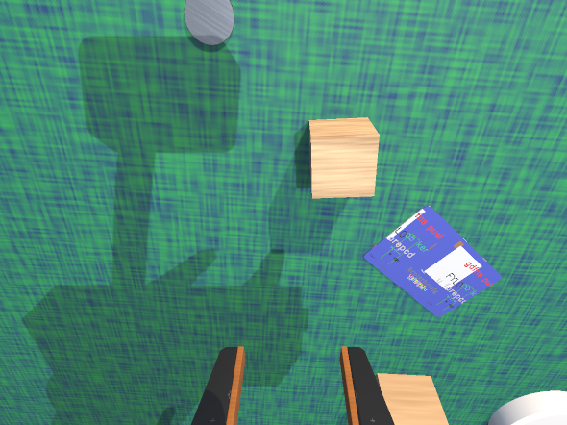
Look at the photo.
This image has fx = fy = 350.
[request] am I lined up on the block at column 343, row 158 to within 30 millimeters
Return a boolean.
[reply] false
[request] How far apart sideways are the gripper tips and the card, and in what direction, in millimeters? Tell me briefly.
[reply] Best guess: 96 millimeters to the right.
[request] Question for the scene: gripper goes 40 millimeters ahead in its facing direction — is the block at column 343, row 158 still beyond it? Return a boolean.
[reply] true
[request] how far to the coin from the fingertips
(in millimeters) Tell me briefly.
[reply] 152 millimeters, roughly.
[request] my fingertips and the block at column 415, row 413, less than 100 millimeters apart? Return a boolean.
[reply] false
